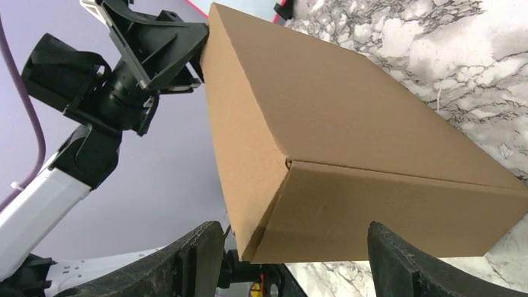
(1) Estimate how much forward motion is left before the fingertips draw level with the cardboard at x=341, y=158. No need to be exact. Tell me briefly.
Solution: Approx. 0.02 metres.
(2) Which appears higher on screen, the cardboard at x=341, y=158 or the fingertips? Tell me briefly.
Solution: The cardboard at x=341, y=158 is higher in the picture.
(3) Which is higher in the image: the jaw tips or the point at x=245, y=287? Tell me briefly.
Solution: In the image, the jaw tips appear higher than the point at x=245, y=287.
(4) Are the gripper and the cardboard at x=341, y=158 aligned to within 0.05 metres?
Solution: yes
